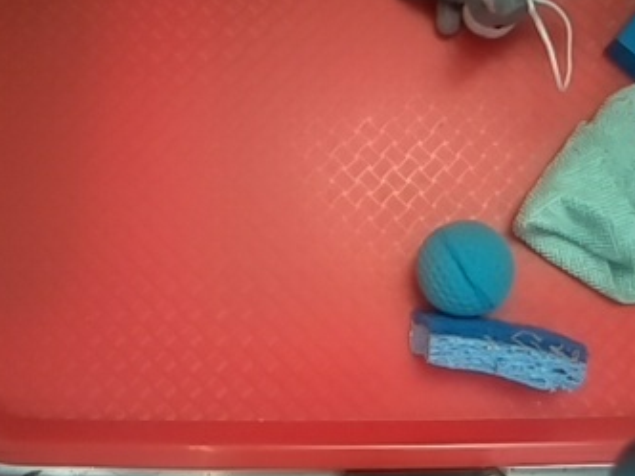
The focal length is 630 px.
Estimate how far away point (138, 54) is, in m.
0.301
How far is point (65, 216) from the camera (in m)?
0.292
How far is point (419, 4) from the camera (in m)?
0.307
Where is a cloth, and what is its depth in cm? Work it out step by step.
Position in the image: (601, 215)
Edge pixels: (570, 139), (631, 302)
Span in the image = sqrt((631 - 570)^2 + (302 - 139)^2) = 174 px
Actual span ≈ 8.0 cm
Depth = focal length * actual span / span in the image = 630 * 8.0 / 174 = 29.0 cm
